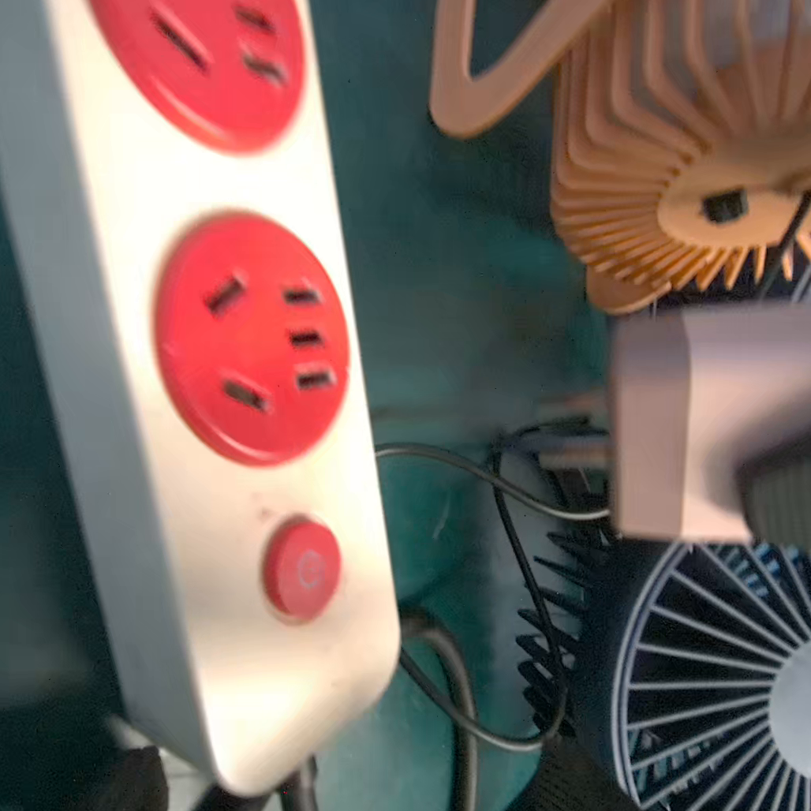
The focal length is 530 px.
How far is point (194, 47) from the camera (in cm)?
6.8
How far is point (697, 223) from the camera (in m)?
0.17
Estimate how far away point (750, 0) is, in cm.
11.2
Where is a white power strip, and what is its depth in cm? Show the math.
Pixel: (229, 497)
Endpoints: (47, 374), (353, 321)
Size in pixels = sqrt((353 - 47)^2 + (374 - 321)^2) = 311 px
Real size: about 4.5 cm
Distance = focal length * real size / size in pixels = 530 * 4.5 / 311 = 7.7 cm
